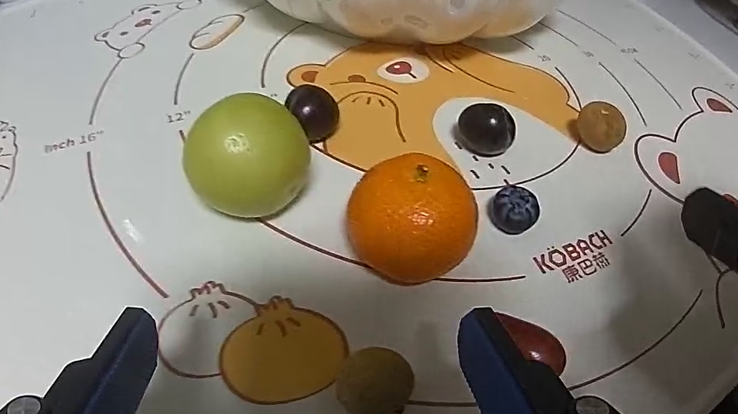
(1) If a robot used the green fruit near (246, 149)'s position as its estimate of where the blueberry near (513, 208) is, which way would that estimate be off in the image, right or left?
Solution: Left.
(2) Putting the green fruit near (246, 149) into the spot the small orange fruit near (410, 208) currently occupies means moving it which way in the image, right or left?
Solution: Right.
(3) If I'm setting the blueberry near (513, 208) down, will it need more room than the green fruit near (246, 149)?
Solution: No.
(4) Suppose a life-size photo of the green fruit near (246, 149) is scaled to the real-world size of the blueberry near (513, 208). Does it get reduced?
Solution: Yes.
